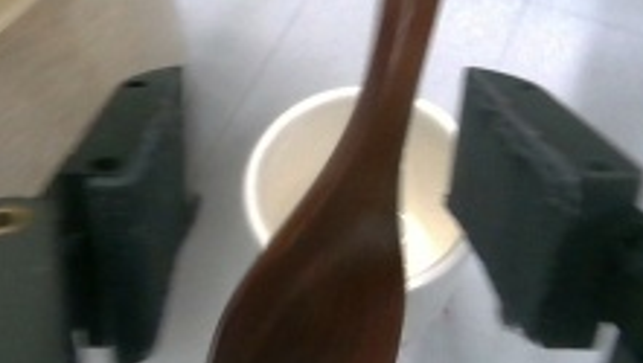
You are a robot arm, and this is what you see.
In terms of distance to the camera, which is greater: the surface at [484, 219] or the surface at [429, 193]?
The surface at [429, 193]
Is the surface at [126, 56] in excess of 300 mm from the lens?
No
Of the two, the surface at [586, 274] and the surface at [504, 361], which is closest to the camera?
The surface at [586, 274]
